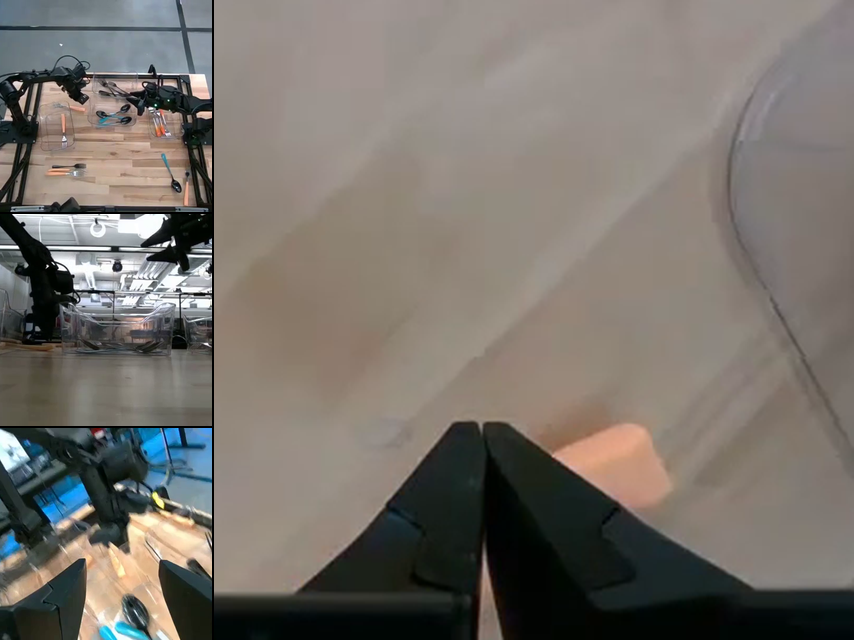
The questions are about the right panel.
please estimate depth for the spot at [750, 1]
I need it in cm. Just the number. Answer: 14
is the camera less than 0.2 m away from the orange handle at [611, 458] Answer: Yes.
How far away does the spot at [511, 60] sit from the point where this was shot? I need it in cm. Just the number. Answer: 12
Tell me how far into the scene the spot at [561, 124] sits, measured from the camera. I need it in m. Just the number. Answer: 0.13
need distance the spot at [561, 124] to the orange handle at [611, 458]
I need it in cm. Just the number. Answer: 7
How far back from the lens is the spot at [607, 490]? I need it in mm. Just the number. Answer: 149
